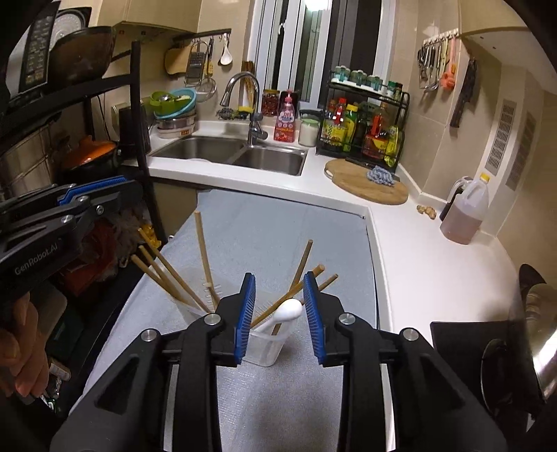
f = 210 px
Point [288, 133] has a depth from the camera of 102.5 centimetres.
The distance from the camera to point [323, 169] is 81.0 centimetres.
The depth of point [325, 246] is 52.4 centimetres.
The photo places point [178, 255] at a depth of 45.8 centimetres.
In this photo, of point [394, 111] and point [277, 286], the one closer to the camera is point [277, 286].
